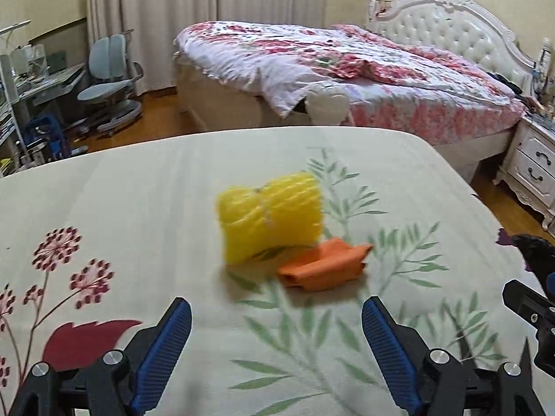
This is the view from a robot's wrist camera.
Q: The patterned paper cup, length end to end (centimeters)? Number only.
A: Not found.
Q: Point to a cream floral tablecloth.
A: (142, 228)
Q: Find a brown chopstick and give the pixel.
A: Not in frame.
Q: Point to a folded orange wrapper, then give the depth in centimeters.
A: (325, 269), 15.5 centimetres
